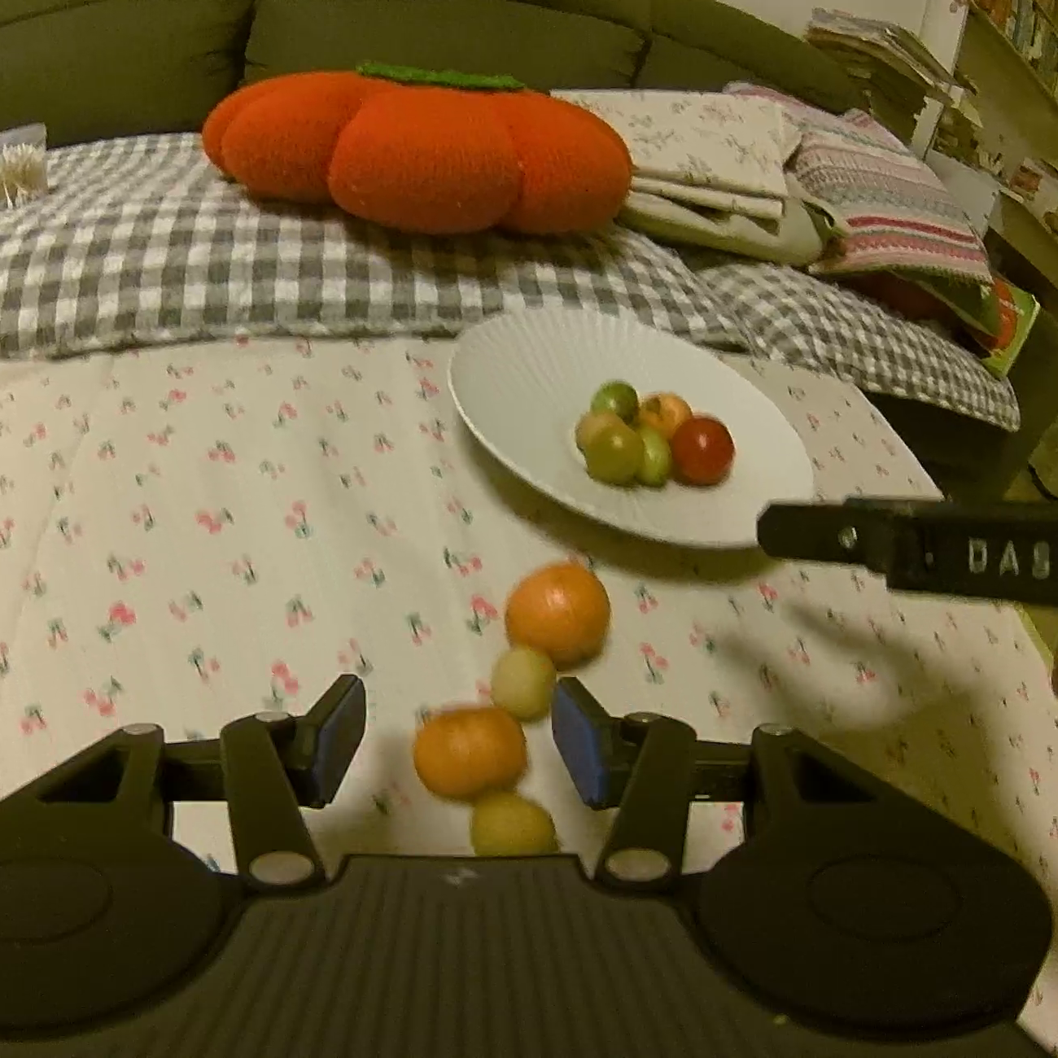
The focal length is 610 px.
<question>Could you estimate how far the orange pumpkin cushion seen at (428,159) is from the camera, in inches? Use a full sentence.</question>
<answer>The distance from the camera to the orange pumpkin cushion seen at (428,159) is 12.7 in.</answer>
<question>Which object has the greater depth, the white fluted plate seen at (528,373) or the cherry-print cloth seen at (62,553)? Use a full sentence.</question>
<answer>Of the white fluted plate seen at (528,373) and the cherry-print cloth seen at (62,553), the one farther from the camera is the white fluted plate.</answer>
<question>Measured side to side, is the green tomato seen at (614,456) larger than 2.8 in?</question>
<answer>no</answer>
